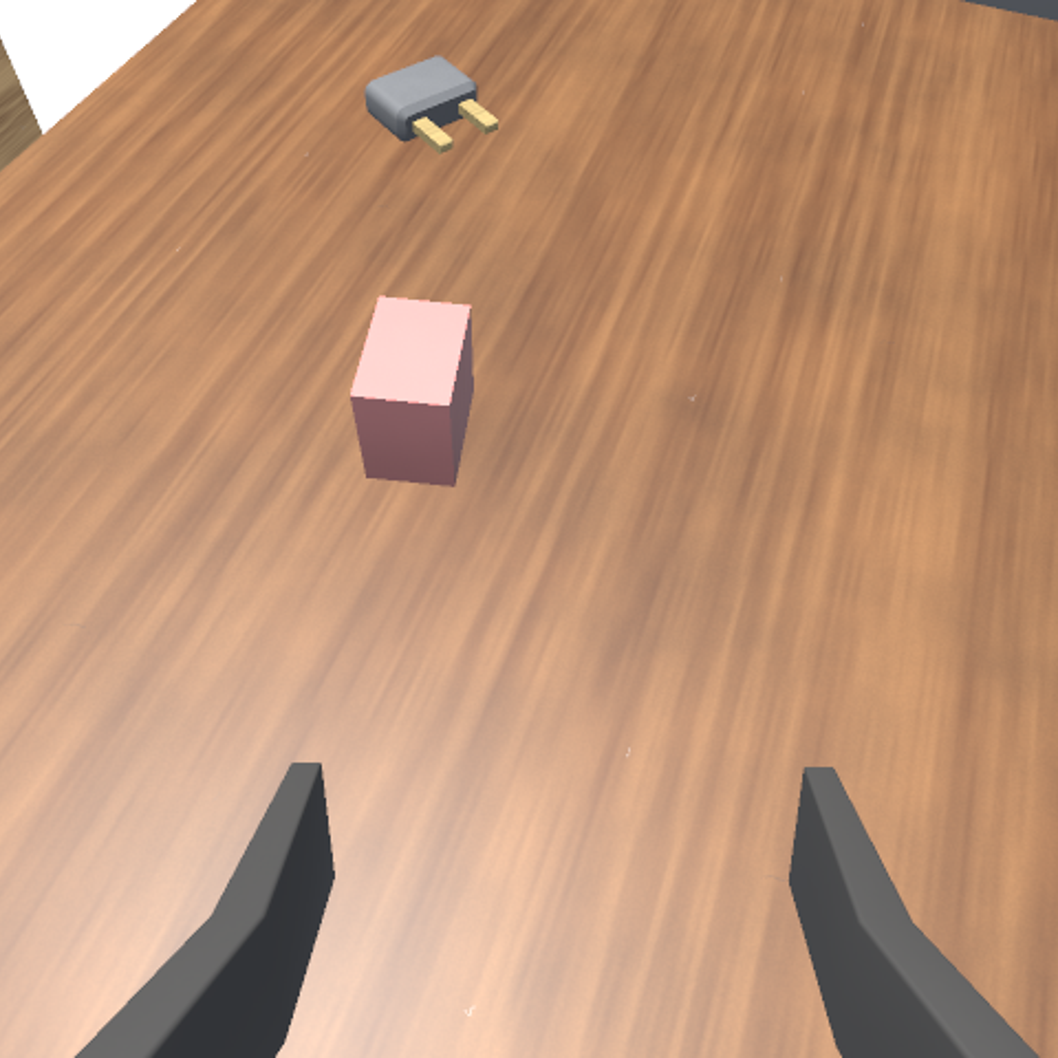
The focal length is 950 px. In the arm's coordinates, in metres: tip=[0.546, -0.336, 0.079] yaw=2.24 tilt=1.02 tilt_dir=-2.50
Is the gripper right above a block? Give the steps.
Block: at (415, 391)
Going straight down, the gripper lands at: (541, 948)
Error right in the picture ≈ -0.037 m
Error up in the picture ≈ 0.132 m
Picture right, in the arm's axes = (cos(yaw), sin(yaw)) = (cos(2.24), sin(2.24)) = (-0.620, 0.784)
Picture up, in the arm's axes = (-sin(yaw), cos(yaw)) = (-0.784, -0.620)
Move = error right × picture right + error up × picture up = -0.037 × (-0.620, 0.784) + 0.132 × (-0.784, -0.620) = (-0.081, -0.111) m
Goal = tip + move = (0.546, -0.336) + (-0.081, -0.111) = (0.465, -0.447) m
Length of the move = √((-0.081)² + (-0.111)²) = 0.137 m
Lined up (within 0.02 m)? 0.137 ≥ 0.02, so no
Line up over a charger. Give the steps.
Charger: at (426, 102)
Going straight down, the gripper lands at: (541, 948)
Error right in the picture ≈ -0.050 m
Error up in the picture ≈ 0.302 m
Picture right, in the arm's axes = (cos(yaw), sin(yaw)) = (cos(2.24), sin(2.24)) = (-0.620, 0.784)
Picture up, in the arm's axes = (-sin(yaw), cos(yaw)) = (-0.784, -0.620)
Move = error right × picture right + error up × picture up = -0.050 × (-0.620, 0.784) + 0.302 × (-0.784, -0.620) = (-0.206, -0.226) m
Goal = tip + move = (0.546, -0.336) + (-0.206, -0.226) = (0.340, -0.562) m
Length of the move = √((-0.206)² + (-0.226)²) = 0.306 m
Lined up already (within 0.02 m)? 0.306 ≥ 0.02, so no
